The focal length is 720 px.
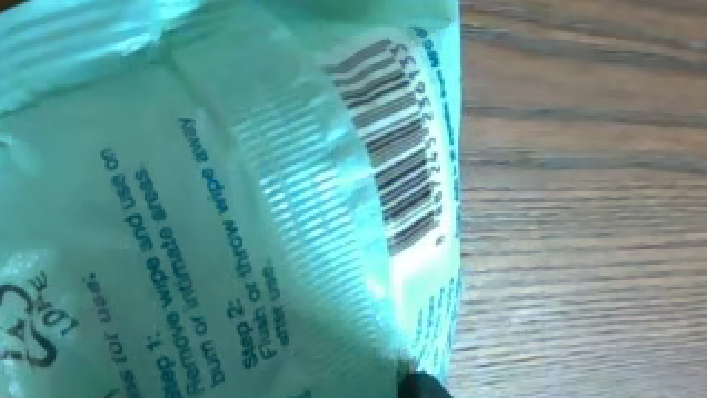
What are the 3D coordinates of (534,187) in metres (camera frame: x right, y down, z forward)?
(0.031, -0.002, 0.132)

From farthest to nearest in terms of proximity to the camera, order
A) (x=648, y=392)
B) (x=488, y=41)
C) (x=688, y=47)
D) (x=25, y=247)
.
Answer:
(x=648, y=392)
(x=688, y=47)
(x=488, y=41)
(x=25, y=247)

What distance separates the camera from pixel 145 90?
72 millimetres

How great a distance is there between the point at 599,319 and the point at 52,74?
117 mm

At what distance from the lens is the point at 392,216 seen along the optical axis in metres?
0.081

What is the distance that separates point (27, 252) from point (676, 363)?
143 millimetres

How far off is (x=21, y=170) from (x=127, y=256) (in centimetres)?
1.4

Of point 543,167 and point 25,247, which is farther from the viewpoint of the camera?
point 543,167

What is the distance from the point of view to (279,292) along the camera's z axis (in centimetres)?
7.5

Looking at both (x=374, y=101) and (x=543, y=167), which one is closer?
(x=374, y=101)

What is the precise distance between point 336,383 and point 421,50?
3.9cm

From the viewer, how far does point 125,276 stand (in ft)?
0.229

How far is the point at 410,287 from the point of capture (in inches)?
3.32

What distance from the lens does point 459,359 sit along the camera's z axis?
0.136 metres

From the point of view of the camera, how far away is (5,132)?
0.069 m

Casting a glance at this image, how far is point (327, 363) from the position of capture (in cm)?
7.9

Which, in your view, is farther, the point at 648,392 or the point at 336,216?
the point at 648,392

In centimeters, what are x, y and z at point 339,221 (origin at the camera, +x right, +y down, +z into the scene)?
(-0.2, 0.2, 7.7)

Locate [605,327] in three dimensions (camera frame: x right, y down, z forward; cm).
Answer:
(4.9, 2.5, 15.2)

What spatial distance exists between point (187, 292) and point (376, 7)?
1.64 inches

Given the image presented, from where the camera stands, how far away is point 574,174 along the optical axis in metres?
0.135

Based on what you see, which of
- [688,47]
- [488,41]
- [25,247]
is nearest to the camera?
[25,247]

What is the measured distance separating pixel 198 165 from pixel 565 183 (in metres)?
0.083
